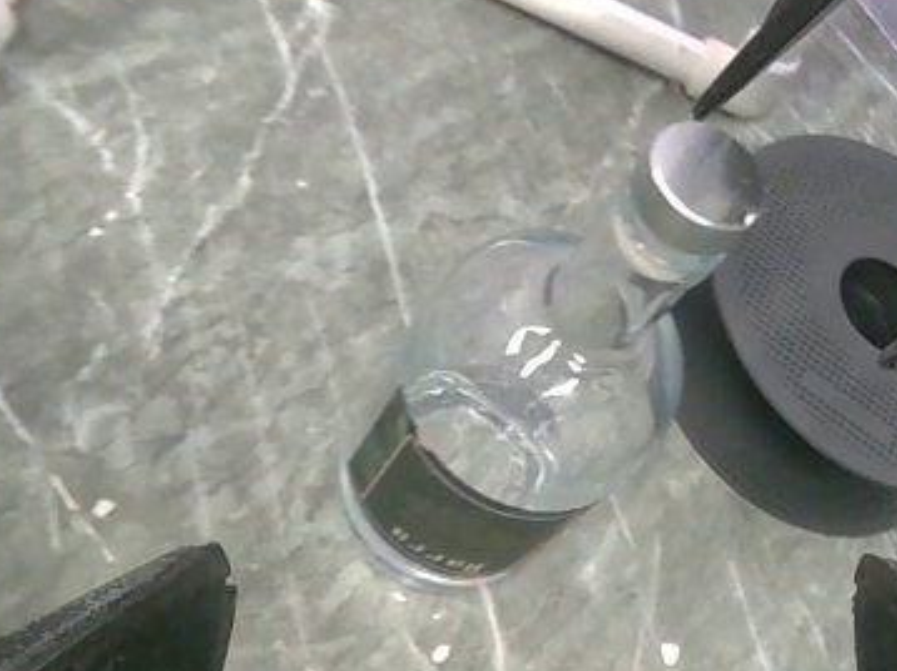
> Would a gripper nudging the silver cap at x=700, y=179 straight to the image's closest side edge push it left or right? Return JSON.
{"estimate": "right"}
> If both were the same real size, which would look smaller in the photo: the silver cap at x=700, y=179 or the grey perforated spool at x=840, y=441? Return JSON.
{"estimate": "the grey perforated spool"}
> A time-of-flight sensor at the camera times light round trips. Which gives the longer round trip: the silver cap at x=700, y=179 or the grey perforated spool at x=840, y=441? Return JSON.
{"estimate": "the grey perforated spool"}
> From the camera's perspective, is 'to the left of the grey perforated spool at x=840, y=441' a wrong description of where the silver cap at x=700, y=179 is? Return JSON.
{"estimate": "no"}
